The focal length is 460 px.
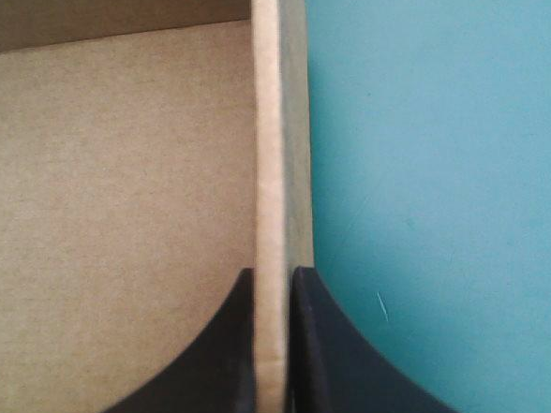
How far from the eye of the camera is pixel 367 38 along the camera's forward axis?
0.21m

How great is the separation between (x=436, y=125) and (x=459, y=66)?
2.9 centimetres

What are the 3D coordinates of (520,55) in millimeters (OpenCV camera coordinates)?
(106, -65, 199)

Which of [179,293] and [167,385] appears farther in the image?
[179,293]

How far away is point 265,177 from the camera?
0.281 feet

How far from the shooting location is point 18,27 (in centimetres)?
17.1

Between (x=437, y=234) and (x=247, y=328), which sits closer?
(x=247, y=328)

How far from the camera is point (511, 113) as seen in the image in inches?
7.76

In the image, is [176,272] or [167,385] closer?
[167,385]

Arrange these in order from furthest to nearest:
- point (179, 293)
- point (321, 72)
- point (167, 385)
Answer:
point (321, 72), point (179, 293), point (167, 385)

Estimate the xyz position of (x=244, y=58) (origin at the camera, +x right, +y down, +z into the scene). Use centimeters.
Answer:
(-1.2, -5.5, 16.8)

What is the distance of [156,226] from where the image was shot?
167 mm

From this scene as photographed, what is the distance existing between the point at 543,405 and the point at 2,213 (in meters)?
0.22

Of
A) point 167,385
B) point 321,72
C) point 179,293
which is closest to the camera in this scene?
point 167,385

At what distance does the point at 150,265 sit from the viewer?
0.543 feet

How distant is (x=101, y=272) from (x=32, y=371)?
1.68 inches

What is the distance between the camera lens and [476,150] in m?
0.20

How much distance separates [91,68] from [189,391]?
0.486 feet

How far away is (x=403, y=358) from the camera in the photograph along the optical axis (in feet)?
0.64

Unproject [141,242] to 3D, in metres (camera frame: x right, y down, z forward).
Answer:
(-0.048, 0.013, 0.167)

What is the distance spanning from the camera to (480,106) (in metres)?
0.20

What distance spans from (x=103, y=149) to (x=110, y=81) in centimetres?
2.7

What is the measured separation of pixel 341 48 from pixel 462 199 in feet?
0.29
